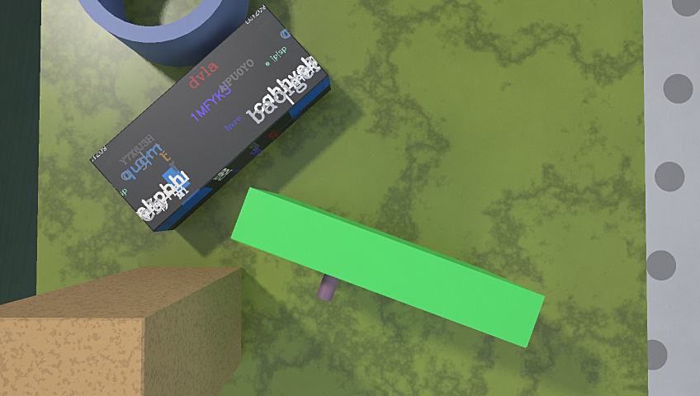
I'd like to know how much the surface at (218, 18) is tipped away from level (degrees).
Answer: About 90 deg.
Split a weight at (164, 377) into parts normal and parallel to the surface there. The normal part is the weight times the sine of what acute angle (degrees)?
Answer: About 0 deg.
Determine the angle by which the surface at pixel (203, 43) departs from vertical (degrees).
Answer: About 0 deg.
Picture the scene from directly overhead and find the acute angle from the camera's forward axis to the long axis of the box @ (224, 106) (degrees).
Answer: About 47 deg.
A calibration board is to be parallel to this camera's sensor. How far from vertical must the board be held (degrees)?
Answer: About 89 deg.
